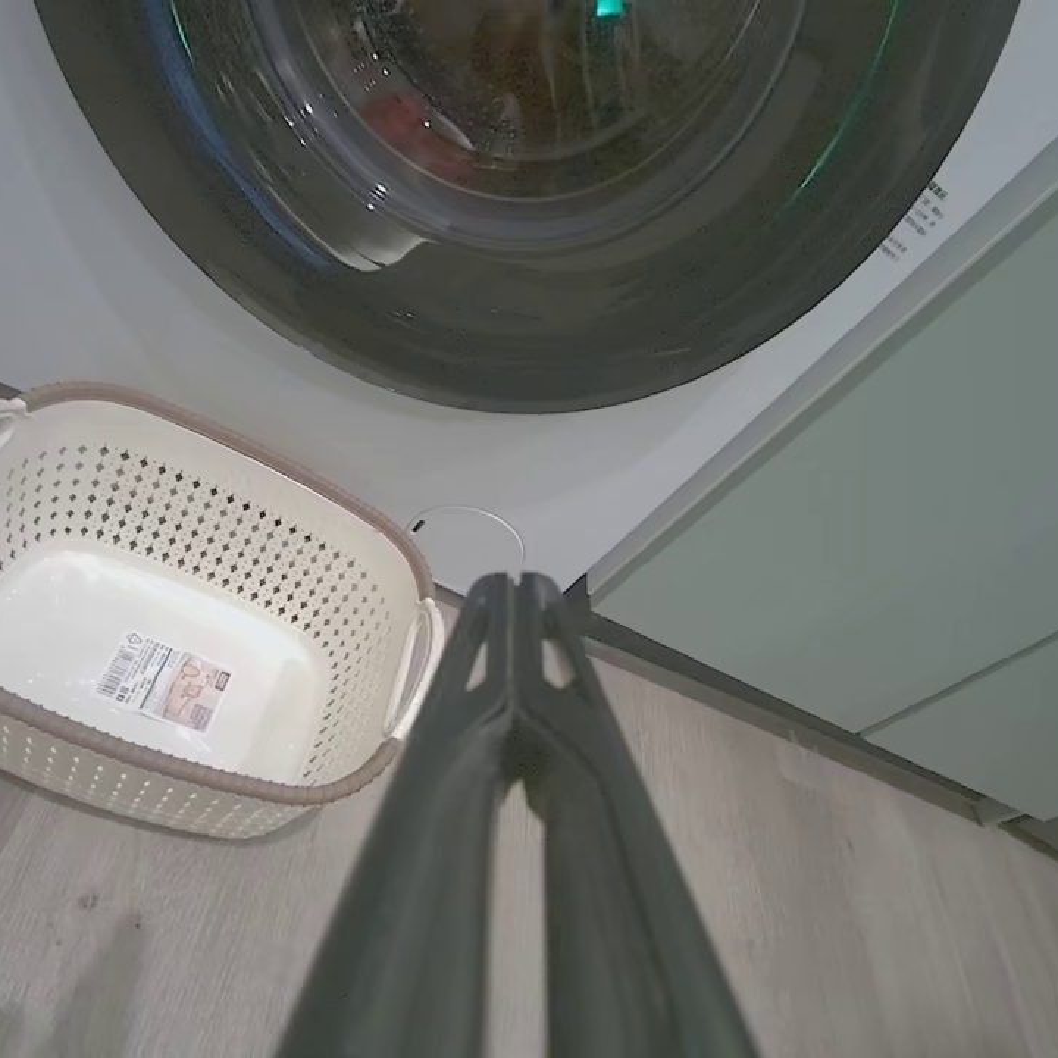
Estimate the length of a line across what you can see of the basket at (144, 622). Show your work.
Actual size ≈ 24.9 cm
Endpoints: (64, 794), (233, 435)
Size in pixels = √((233 - 64)² + (794 - 435)²) = 397 px
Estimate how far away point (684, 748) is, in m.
0.809
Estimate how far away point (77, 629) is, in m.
0.514
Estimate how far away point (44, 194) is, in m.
0.460
